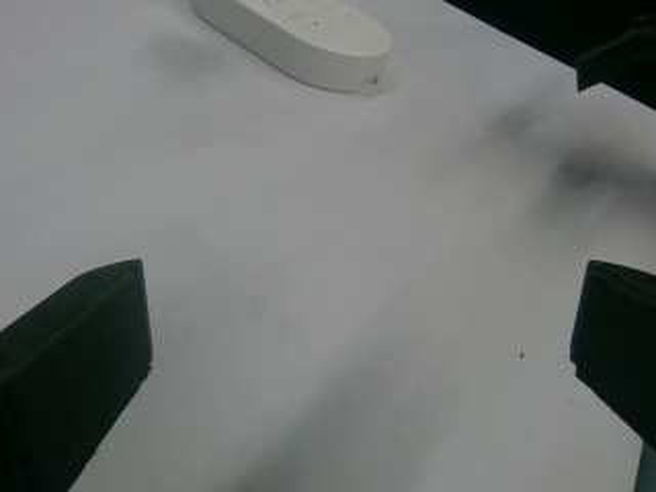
Prompt: Could you estimate how far the point at (454, 218) is from the camera? Use a full sentence.
Response: The range from the camera to the point at (454, 218) is 27.3 cm.

Prompt: please estimate depth for the point at (454, 238)
Use a full sentence.
Response: In this image, the depth of the point at (454, 238) is roughly 25.9 cm.

Prompt: How much larger is the depth of the point at (72, 83) than that of the point at (433, 396)? Use a full sentence.
Response: Along the optical axis, the point at (72, 83) is offset behind the point at (433, 396) by 7.0 cm.

